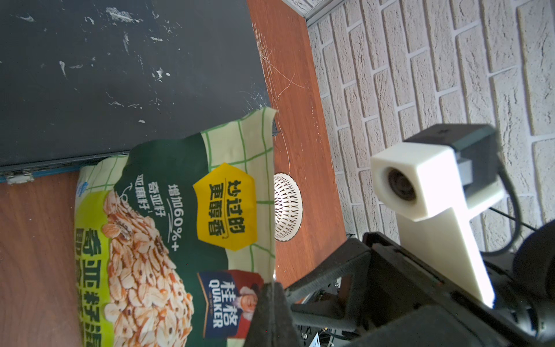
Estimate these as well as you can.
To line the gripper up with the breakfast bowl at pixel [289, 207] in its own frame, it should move 1.3 inches right and 5.3 inches down.
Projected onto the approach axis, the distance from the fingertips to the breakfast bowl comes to 10.3 inches.
